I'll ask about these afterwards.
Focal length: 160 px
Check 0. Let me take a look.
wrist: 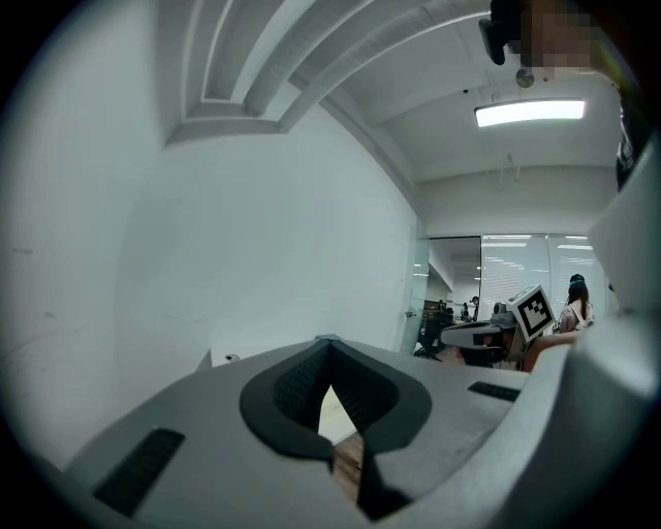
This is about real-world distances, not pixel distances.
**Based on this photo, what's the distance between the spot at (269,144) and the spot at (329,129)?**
about 61.6 centimetres

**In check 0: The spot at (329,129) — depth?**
about 104.3 centimetres

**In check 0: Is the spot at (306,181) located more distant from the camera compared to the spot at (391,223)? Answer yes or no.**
no

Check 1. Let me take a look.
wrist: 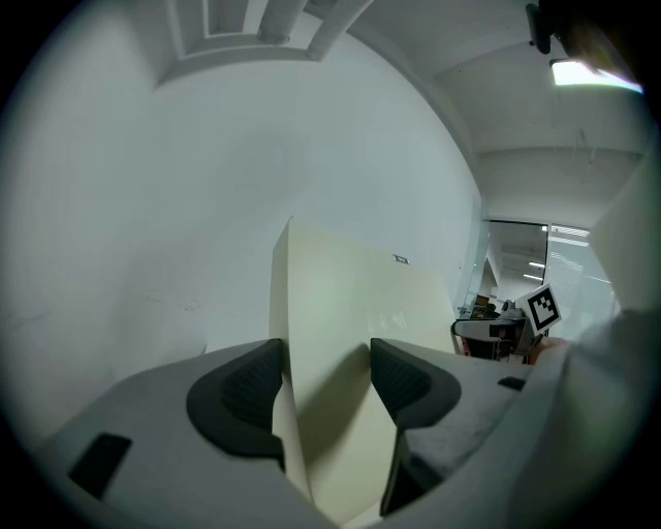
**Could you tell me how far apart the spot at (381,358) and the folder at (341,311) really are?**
about 4.1 centimetres

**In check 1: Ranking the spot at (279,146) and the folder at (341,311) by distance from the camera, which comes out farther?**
the spot at (279,146)

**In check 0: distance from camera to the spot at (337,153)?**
about 110.6 centimetres

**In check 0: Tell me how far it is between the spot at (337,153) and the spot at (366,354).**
about 139.8 centimetres

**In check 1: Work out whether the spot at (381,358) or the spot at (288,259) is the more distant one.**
the spot at (288,259)

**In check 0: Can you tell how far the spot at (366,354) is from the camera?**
about 8.9 centimetres

